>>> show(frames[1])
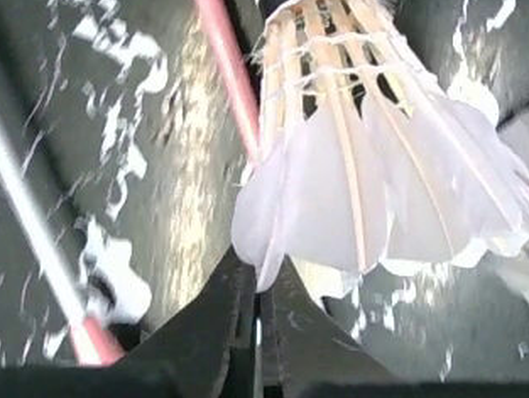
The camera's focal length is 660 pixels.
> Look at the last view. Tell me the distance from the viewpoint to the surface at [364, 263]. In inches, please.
approximately 4.5 inches
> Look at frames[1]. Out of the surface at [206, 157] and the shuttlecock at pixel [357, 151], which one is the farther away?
the surface at [206, 157]
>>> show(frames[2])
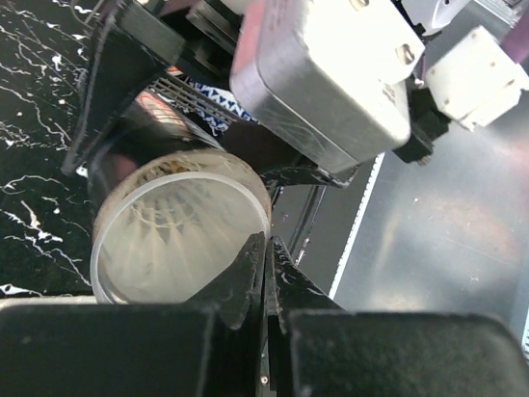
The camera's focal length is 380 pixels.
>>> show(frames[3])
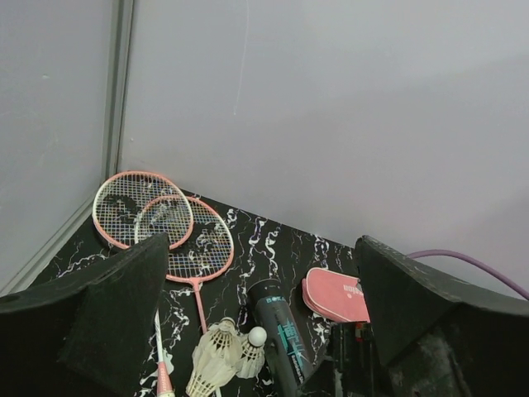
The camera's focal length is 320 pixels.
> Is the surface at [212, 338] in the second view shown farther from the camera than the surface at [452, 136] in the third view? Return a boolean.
false
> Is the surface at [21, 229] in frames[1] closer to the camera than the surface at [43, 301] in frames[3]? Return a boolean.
false
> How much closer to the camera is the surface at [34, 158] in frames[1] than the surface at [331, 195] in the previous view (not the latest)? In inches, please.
13.1 inches
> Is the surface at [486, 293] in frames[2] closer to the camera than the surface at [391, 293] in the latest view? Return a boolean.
false
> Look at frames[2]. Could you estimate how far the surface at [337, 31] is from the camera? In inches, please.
approximately 3.1 inches
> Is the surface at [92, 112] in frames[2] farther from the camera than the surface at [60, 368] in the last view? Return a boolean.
true
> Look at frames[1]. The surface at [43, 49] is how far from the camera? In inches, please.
approximately 7.8 inches
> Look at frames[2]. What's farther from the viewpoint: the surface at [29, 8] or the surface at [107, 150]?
the surface at [29, 8]
